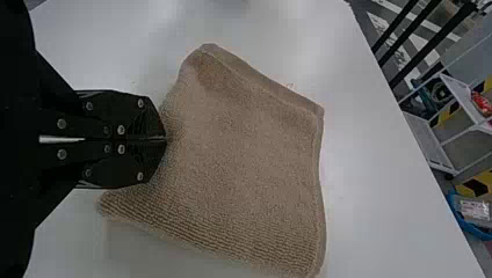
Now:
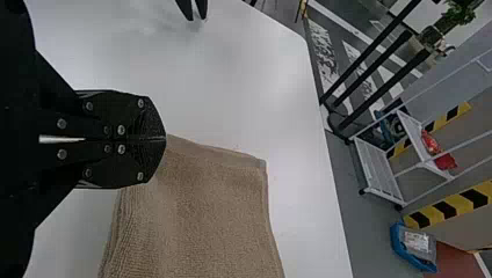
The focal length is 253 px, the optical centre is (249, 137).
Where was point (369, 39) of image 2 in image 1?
[396, 8]
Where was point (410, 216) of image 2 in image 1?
[463, 184]
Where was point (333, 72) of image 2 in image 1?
hidden
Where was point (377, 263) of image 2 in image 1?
hidden
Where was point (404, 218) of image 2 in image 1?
[456, 187]
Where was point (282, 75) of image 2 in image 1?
[335, 35]
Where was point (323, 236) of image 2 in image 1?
[414, 175]
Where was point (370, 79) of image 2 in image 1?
[402, 48]
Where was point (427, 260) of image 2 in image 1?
[489, 228]
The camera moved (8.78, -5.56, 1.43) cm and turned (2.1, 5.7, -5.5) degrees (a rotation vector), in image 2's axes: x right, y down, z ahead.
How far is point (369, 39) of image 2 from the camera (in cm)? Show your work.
Match in image 1: (396, 8)
Lens distortion: small
Corrected for the turn = (396, 8) rotated by (-2.1, -5.7, 5.5) degrees = (372, 38)
Shift in x = 372 - 369 = 3 px, too small to triangulate
Estimated depth ~ 556.5 cm
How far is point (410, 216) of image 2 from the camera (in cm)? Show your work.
Match in image 1: (463, 184)
Lens distortion: small
Corrected for the turn = (463, 184) rotated by (-2.1, -5.7, 5.5) degrees = (419, 208)
Shift in x = 419 - 410 = 9 px, too small to triangulate
Estimated depth ~ 191.4 cm
